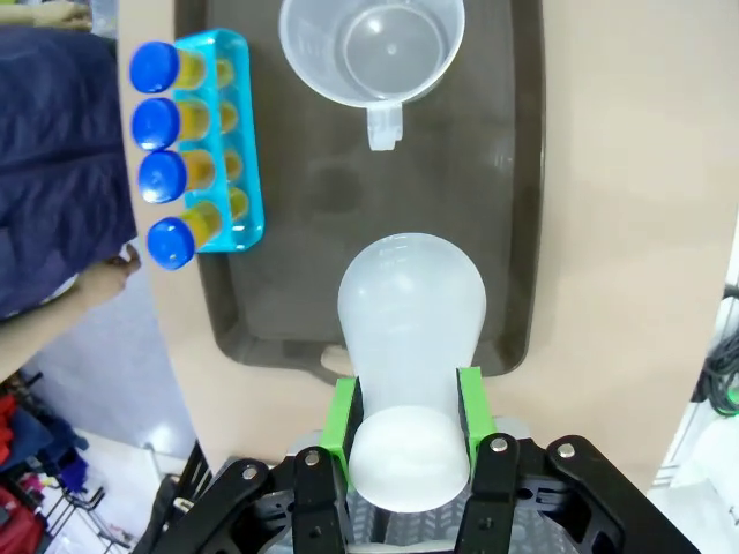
**What is the depth value of the surface at (299, 499) (centimetres)?**
8.9 cm

**ok so the surface at (107, 402) and the flask @ (410, 300), which one is further away from the camera in this shot**
The surface at (107, 402)

**By what amount is the surface at (371, 380) deeper than the surface at (430, 481) (centimetres)?**
3.9 cm

